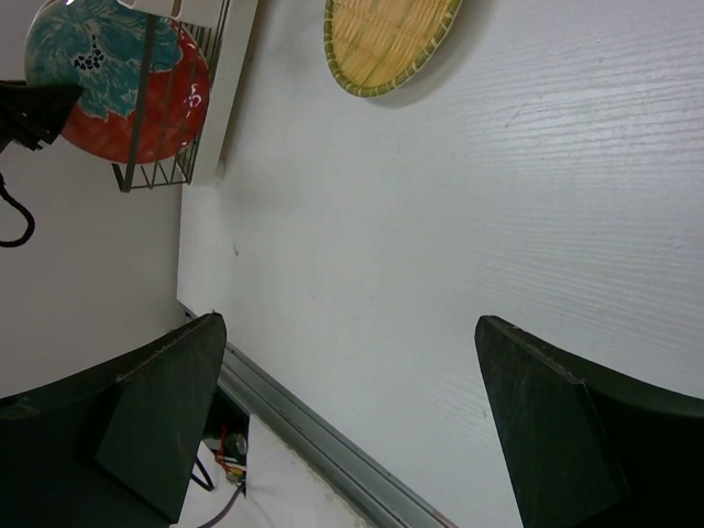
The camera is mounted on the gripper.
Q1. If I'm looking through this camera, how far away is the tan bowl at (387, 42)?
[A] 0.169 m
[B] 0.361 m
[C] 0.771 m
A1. [B] 0.361 m

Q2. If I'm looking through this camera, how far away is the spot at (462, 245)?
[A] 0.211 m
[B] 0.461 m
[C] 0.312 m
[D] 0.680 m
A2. [C] 0.312 m

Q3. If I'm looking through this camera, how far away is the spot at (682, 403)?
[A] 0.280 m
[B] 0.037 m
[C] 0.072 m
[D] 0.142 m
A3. [C] 0.072 m

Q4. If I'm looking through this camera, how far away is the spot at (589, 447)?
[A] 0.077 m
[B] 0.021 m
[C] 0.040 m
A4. [A] 0.077 m

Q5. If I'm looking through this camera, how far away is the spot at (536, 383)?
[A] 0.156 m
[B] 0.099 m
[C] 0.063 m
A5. [B] 0.099 m

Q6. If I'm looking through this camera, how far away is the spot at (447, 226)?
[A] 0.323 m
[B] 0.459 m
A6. [A] 0.323 m

